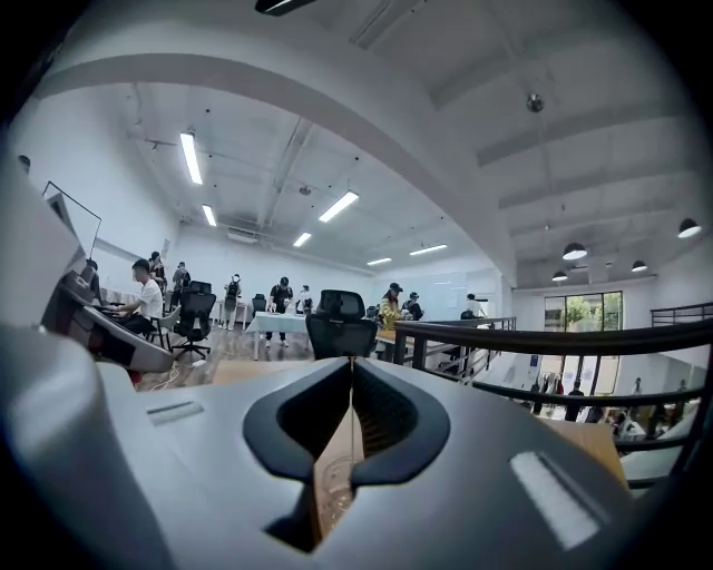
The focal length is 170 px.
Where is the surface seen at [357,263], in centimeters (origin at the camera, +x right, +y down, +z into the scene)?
(4.3, -58.5, 623.8)

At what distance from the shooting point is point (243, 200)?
3.746 meters

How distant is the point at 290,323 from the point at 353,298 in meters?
2.262

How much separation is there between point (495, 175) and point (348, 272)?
5.209 meters

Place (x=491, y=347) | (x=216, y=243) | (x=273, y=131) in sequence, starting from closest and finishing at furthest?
(x=491, y=347) < (x=273, y=131) < (x=216, y=243)

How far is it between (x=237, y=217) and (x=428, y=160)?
5613mm

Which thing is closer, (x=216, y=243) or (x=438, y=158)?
(x=438, y=158)

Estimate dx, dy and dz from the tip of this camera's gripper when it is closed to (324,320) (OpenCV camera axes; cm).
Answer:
(-20.5, 22.8, 101.2)

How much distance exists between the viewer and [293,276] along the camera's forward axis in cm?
581.1

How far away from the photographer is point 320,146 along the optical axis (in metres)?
2.438

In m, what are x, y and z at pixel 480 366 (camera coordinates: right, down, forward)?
(2.050, 1.447, 2.207)

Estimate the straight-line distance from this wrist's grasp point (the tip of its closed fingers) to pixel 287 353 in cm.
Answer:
364.7

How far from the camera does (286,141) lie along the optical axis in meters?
2.181

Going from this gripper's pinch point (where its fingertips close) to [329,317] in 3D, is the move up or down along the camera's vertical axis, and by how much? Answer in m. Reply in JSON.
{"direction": "down", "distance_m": 0.210}

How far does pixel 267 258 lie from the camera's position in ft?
17.735

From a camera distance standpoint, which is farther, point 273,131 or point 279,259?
point 279,259

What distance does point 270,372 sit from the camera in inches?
25.11

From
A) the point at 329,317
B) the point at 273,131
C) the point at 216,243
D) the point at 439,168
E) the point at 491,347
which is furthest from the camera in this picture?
the point at 216,243

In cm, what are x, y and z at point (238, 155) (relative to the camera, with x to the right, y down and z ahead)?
(-212.8, -225.6, 228.2)

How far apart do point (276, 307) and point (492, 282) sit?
584.0 cm

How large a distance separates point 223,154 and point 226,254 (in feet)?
11.123

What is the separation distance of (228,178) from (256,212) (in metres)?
1.451

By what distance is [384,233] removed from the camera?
18.264 feet

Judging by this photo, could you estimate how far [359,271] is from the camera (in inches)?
248.92

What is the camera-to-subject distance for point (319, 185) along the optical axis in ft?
11.411

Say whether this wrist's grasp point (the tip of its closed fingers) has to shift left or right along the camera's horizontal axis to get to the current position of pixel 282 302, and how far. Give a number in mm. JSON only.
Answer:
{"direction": "left", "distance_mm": 1632}

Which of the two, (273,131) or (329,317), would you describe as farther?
(273,131)
